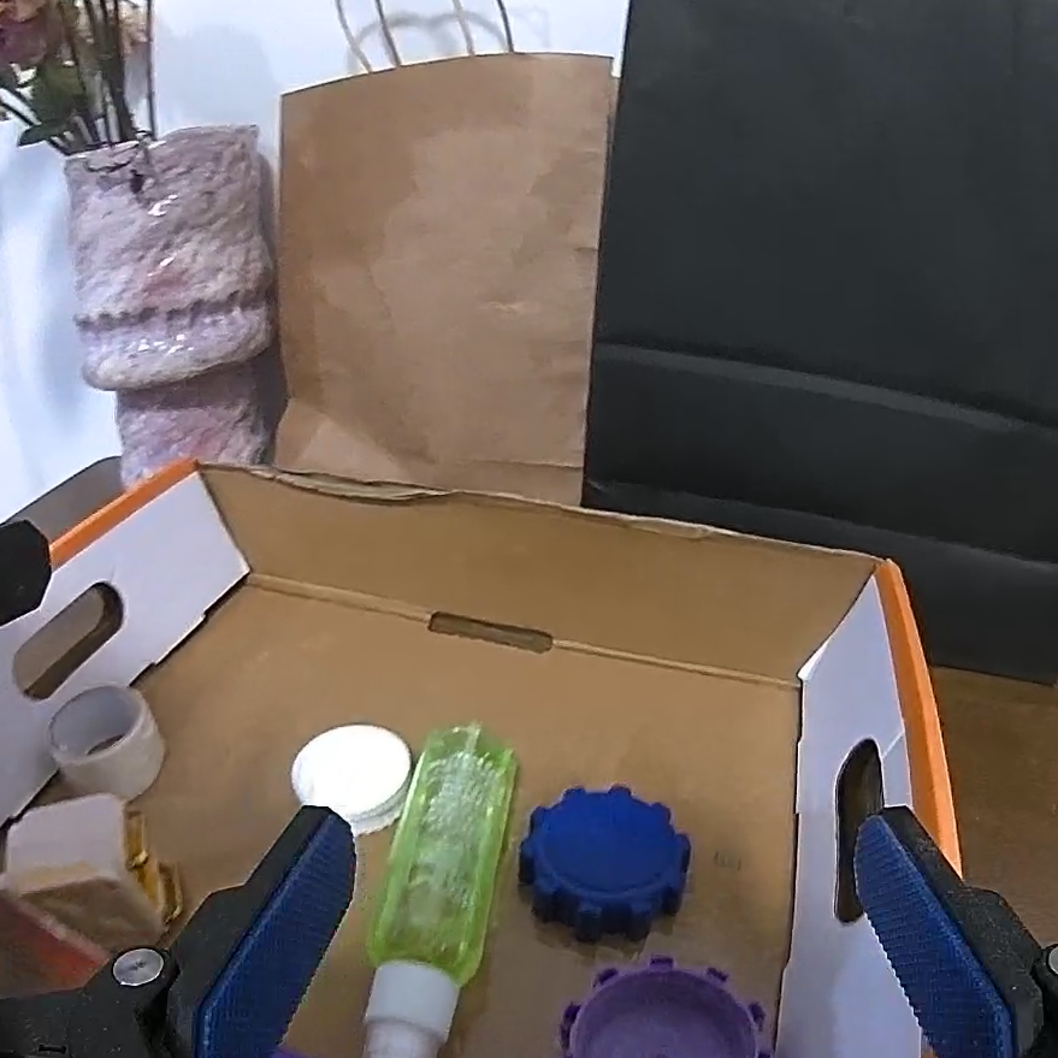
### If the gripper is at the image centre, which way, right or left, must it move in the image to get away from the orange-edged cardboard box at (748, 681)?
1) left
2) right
1) left

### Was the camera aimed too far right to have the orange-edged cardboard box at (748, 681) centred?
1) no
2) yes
1) no

